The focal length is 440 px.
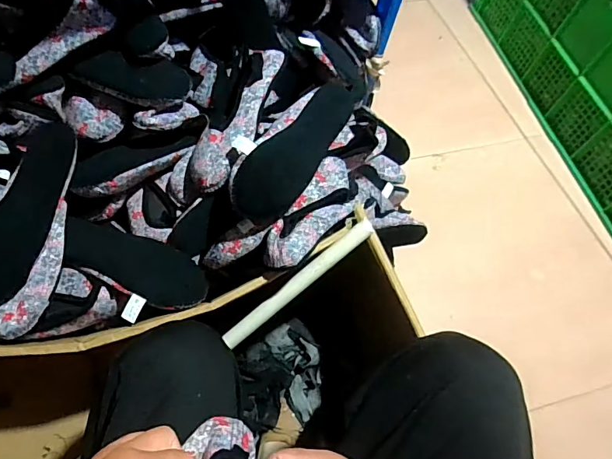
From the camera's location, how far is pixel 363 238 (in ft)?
2.14

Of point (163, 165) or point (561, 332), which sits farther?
point (561, 332)

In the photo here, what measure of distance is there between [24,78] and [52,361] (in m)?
0.48

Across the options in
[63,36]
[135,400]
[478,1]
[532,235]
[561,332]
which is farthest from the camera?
[478,1]

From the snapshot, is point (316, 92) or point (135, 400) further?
point (316, 92)

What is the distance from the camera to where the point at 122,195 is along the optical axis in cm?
67.3

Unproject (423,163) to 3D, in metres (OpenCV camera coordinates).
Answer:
(0.306, -0.174, 1.213)

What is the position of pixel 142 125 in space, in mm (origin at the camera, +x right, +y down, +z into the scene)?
(-250, -159, 648)

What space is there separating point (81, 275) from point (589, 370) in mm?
1010

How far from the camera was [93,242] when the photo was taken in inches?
24.70

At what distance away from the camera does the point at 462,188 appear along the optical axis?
115.7 centimetres

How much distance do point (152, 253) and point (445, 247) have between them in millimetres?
728

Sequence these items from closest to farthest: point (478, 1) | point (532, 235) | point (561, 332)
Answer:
point (561, 332) < point (532, 235) < point (478, 1)

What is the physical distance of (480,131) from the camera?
4.788ft

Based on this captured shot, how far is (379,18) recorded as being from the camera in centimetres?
84.0

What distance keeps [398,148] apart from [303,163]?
0.46m

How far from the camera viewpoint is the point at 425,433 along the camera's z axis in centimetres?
43.7

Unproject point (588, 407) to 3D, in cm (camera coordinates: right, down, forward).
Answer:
(57.7, 36.8, 97.6)

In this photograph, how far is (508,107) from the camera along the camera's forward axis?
1.38m

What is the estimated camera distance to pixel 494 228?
110.3 centimetres

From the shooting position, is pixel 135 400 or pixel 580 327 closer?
pixel 135 400

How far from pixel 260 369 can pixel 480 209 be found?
68.4 cm

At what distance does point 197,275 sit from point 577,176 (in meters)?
1.11
